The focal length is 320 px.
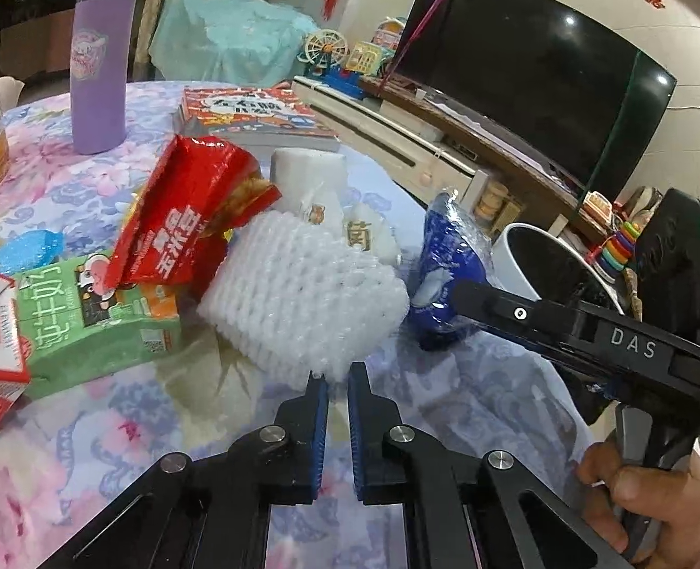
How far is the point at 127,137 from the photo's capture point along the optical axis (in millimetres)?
255

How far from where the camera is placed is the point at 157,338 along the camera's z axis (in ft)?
0.391

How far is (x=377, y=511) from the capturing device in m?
0.113

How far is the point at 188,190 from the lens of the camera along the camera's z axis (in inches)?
3.96

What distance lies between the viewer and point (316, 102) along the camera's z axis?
4.885 feet

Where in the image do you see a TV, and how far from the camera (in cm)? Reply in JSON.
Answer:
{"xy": [533, 78], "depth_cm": 95.3}

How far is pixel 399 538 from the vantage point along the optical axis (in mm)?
106

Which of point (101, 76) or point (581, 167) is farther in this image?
point (581, 167)

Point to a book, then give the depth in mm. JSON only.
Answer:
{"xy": [256, 117], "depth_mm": 298}

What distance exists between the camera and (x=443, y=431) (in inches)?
5.96

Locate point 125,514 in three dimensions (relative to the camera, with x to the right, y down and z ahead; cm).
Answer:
(-4.6, 4.8, 4.2)

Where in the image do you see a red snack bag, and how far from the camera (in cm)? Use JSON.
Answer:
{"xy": [182, 219], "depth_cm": 10.2}

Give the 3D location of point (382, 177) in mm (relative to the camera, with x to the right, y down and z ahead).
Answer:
(37, -119, 345)

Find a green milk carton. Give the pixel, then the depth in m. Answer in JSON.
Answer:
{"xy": [93, 324], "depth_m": 0.097}

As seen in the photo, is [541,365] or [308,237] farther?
[541,365]

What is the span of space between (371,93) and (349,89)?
0.176 metres

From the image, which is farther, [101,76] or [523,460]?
[101,76]

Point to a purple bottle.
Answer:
[100, 59]

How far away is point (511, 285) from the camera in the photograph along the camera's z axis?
246 mm

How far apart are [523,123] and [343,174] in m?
1.291

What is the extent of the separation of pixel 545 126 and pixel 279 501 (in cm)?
142.8

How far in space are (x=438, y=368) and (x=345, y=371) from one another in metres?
0.088

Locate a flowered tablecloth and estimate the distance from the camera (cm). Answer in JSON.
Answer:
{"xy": [88, 470], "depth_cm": 8.1}
